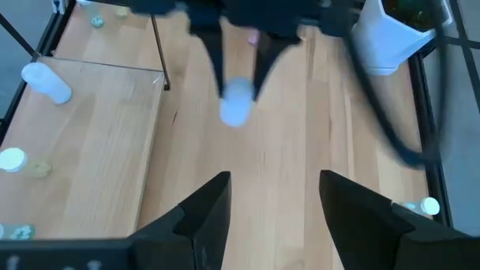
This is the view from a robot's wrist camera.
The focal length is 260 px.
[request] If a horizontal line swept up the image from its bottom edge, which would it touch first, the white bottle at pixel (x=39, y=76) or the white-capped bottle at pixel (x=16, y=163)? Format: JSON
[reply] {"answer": "the white-capped bottle"}
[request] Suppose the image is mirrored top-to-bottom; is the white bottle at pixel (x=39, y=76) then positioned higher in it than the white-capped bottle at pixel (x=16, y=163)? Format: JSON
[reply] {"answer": "no"}
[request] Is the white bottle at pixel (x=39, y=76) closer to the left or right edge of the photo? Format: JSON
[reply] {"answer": "left"}
